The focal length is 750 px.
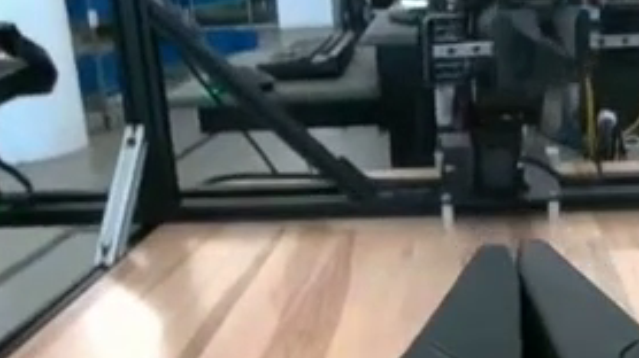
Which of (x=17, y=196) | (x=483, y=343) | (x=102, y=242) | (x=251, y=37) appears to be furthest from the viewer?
(x=251, y=37)

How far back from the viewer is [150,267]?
2.344 feet

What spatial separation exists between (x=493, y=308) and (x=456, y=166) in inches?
27.68

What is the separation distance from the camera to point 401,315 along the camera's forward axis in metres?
0.56

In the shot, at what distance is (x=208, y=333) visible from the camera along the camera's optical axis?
1.886 feet

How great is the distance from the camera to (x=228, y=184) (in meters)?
0.88

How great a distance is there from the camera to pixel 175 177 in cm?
82.6

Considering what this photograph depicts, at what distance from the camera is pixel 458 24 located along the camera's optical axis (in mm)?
578

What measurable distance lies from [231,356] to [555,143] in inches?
17.60

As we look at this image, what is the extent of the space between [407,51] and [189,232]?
0.51 m

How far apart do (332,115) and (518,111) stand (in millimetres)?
486

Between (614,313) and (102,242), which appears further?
(102,242)

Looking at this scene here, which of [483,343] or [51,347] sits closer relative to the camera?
[483,343]

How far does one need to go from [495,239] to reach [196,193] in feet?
1.13

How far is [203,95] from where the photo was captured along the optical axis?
119.1 cm

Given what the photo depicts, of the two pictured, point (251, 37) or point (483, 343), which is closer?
point (483, 343)

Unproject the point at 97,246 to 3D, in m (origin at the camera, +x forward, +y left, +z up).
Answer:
(0.736, 0.202, -0.062)

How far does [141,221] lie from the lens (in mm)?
820

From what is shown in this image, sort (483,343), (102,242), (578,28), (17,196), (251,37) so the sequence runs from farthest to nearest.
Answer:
(251,37), (17,196), (102,242), (578,28), (483,343)

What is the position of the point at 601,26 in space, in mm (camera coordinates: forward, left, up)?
(567, -226, 122)

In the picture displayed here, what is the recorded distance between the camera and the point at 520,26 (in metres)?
0.55

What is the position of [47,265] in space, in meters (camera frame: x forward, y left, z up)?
(0.766, 0.256, -0.082)

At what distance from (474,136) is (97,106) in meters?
4.32
